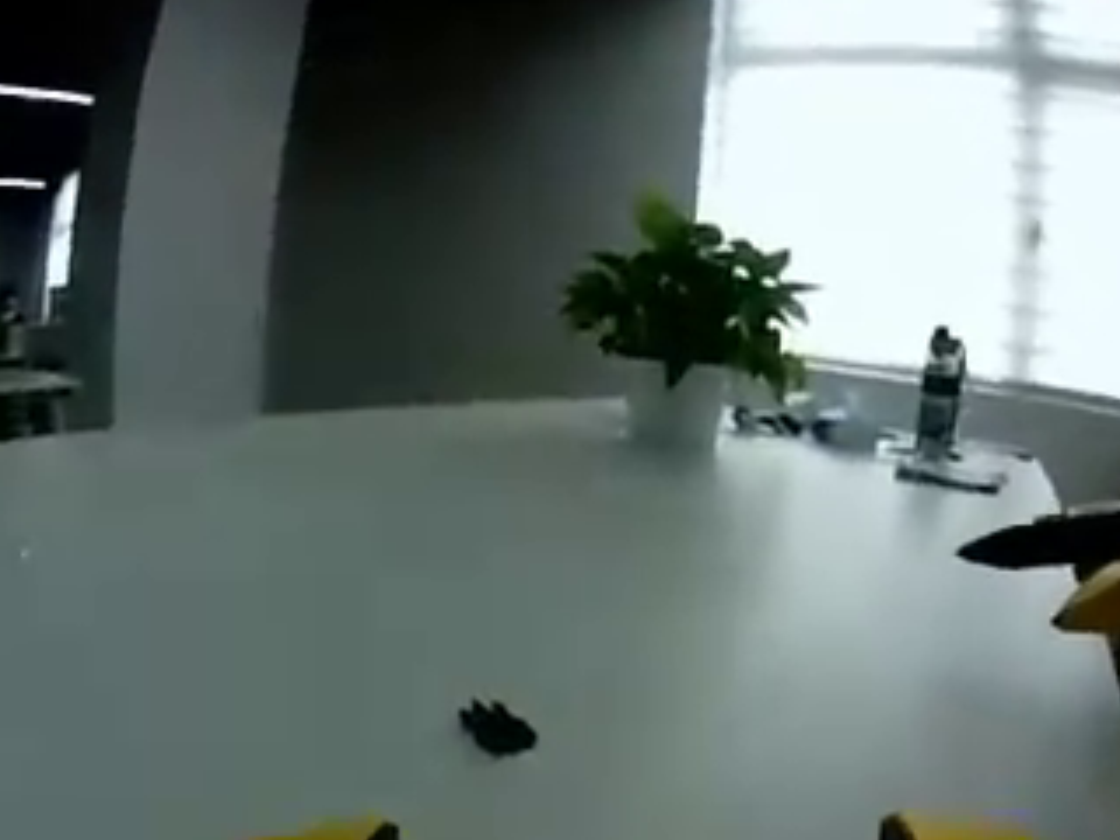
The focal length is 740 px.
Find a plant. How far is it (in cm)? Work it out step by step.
Location: (691, 302)
Edge pixels: (591, 258), (786, 344)
Span in the image = sqrt((786 - 591)^2 + (344 - 258)^2) = 213 px
Physical span: about 32.0 cm
Distance = focal length * physical span / span in the image = 740 * 32.0 / 213 = 111.2 cm
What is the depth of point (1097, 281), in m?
1.810
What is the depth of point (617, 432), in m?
1.198
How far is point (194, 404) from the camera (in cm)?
244.7
